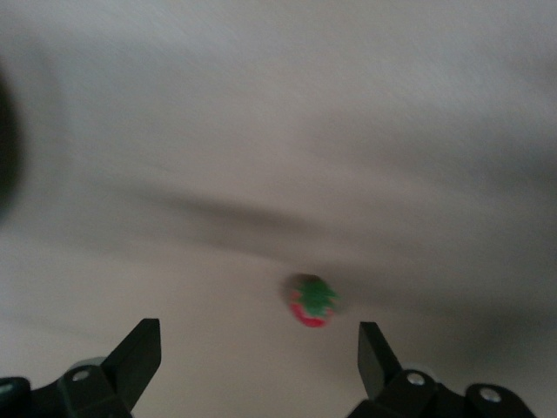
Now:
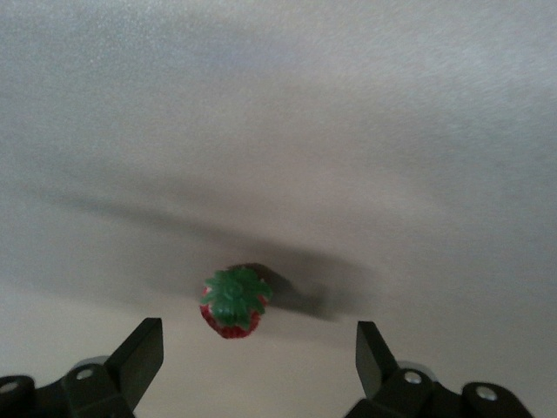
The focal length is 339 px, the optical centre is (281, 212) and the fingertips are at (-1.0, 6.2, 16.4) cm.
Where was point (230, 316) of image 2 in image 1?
[315, 312]
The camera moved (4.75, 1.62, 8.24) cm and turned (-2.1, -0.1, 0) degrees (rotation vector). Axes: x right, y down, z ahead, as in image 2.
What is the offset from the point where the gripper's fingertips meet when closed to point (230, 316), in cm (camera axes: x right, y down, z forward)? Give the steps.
In image 1: (315, 312)
Lens distortion: small
With the camera's turn undone = (315, 312) rotated by (2.1, 0.1, 0) degrees = (315, 299)
Shift in x = 315 - 230 = 85 px
Pixels from centre = 315 - 281 = 34 px
Depth = (focal length * move right - pixels from centre * move ahead) / shift = (339 * 4.75 - 34 * 8.24) / 85 = (1610.25 - 280.16) / 85 = 1330.09 / 85 = 15.6 cm
Right of the camera = (x - centre x) * depth / focal length = (230 - 281) * 15.6 / 339 = -2.3 cm
Down from the camera = (y - centre y) * depth / focal length = (316 - 212) * 15.6 / 339 = 4.8 cm
Offset = (right, down, depth) - fingertips = (-2.3, 4.8, 15.6) - (-1.0, 6.2, 16.4) = (-1.3, -1.4, -0.8) cm
Between the fingers? maybe
